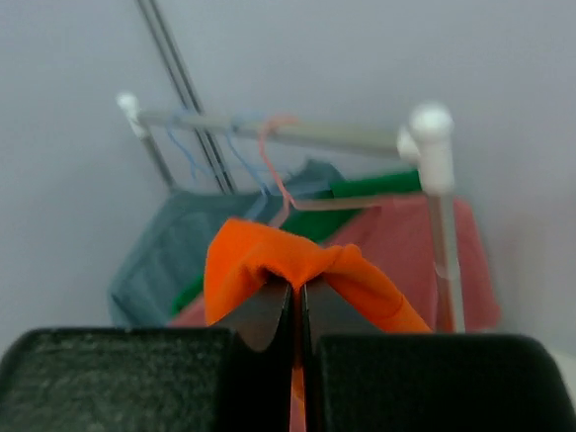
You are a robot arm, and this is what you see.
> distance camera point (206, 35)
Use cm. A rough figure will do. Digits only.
70
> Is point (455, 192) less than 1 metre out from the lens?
yes
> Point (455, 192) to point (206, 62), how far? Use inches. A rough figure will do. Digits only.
20
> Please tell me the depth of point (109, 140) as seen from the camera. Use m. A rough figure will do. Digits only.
0.71
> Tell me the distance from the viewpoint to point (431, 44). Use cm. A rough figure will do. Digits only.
48
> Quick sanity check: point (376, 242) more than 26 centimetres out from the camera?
yes
